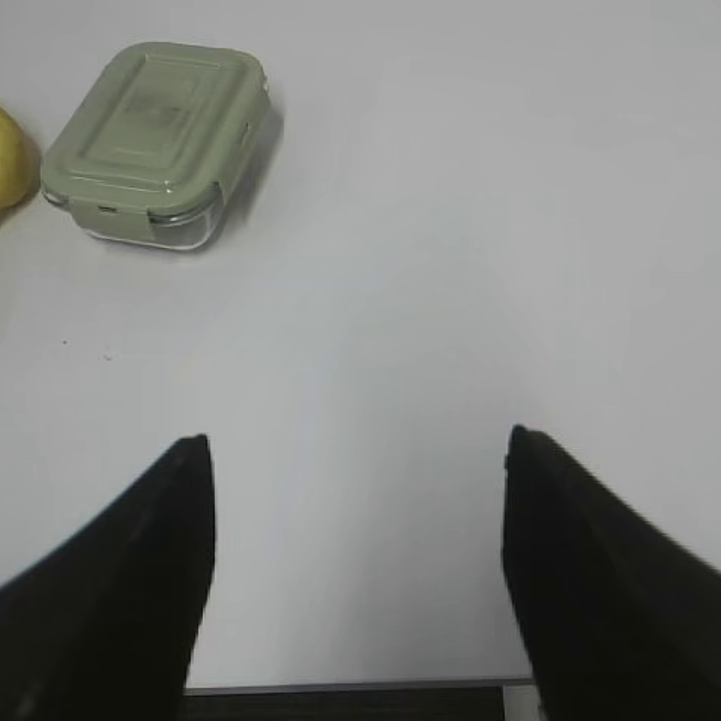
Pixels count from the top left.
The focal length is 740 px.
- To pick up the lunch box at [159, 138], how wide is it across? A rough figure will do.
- That'd be about 10 centimeters.
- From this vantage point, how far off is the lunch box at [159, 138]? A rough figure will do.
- 40 centimeters.
